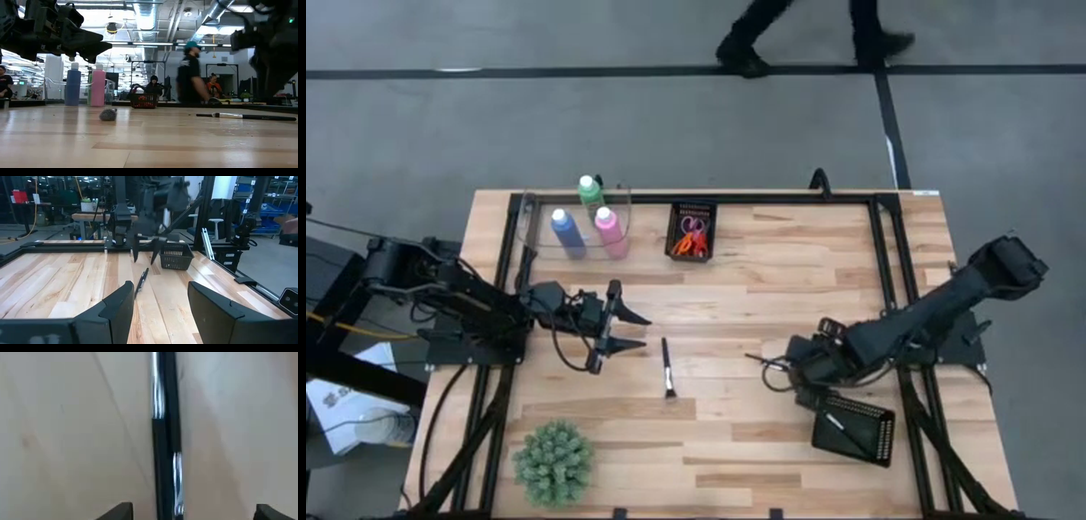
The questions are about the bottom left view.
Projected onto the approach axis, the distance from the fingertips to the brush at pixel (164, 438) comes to two inches.
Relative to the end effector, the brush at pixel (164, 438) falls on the left.
